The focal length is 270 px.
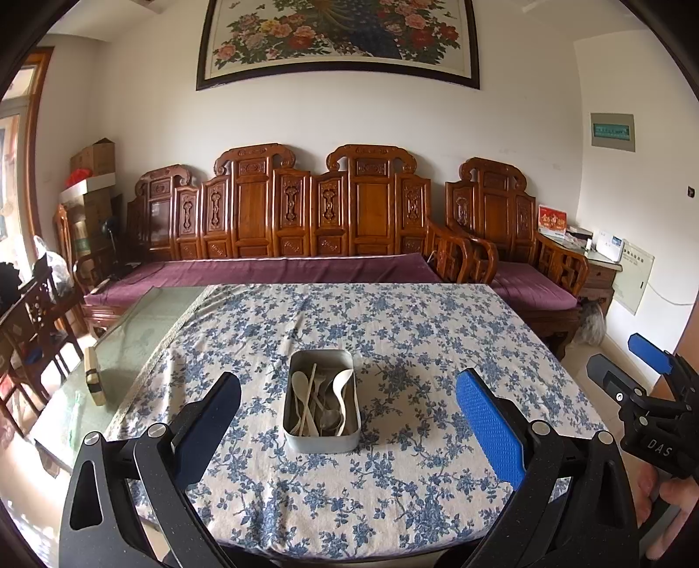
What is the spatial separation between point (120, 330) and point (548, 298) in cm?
178.3

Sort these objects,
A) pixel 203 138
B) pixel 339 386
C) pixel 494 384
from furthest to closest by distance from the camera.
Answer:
1. pixel 203 138
2. pixel 494 384
3. pixel 339 386

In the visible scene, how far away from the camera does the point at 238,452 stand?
368mm

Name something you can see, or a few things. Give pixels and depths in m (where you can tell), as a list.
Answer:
- grey metal tin [322, 441]: 0.363 m
- carved wooden bench [305, 218]: 1.489 m
- floral tablecloth [393, 328]: 0.705 m
- small block [94, 380]

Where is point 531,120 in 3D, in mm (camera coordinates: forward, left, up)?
(1263, -1289, 1251)

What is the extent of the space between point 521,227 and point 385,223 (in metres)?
0.947

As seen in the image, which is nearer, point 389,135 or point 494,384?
point 494,384

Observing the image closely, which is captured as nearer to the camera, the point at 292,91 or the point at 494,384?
the point at 494,384

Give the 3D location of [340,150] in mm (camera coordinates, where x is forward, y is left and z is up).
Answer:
(1378, 52, 838)

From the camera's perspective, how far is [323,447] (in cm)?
37.0

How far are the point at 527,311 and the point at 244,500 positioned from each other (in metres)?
1.256

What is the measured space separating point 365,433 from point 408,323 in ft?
1.212

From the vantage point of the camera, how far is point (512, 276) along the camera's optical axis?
126.0 cm

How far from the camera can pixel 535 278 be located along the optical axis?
126.2 cm

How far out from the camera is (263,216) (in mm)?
1480

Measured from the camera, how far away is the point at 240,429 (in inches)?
16.20

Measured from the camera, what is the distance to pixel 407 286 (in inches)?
36.61

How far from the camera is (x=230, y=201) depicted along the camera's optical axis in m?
1.447
